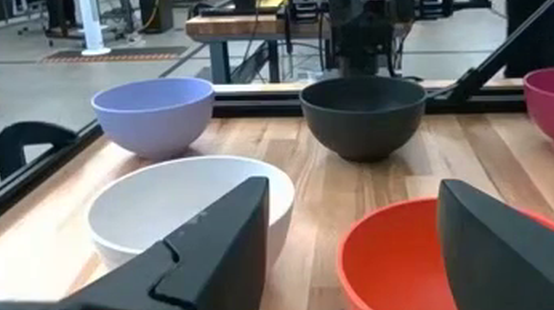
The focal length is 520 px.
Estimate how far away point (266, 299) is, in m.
0.384
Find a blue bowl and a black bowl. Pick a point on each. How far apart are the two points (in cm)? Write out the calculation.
Blue bowl: pixel (154, 112), depth: about 59.2 cm
Black bowl: pixel (367, 127), depth: about 55.7 cm
Offset in the image plane: about 24.0 cm
Depth offset = 59.2 - 55.7 = 3.5 cm
Total distance = sqrt(offset in the image plane^2 + depth offset^2) = sqrt(24.0^2 + 3.5^2) = 24.3 cm
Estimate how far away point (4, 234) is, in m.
0.486
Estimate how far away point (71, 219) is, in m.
0.509
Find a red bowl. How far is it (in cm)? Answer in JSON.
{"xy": [393, 275], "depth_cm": 35.8}
